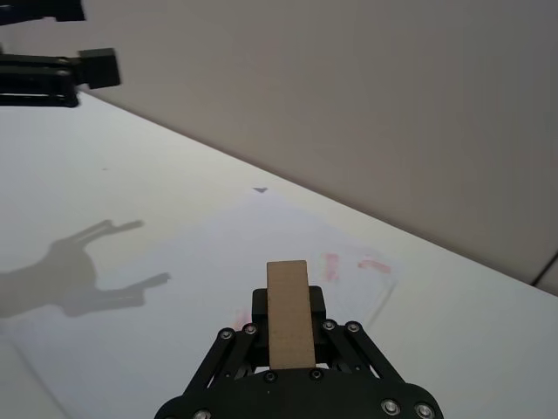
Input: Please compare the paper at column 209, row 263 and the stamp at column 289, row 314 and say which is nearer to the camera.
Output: The stamp
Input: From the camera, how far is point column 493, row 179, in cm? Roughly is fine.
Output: Approx. 38 cm
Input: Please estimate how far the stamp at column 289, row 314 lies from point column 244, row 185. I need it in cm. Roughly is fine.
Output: Approx. 32 cm
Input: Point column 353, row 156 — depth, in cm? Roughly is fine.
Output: Approx. 45 cm
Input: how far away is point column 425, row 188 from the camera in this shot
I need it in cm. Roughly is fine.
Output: Approx. 42 cm
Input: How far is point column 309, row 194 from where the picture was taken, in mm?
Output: Approx. 459 mm
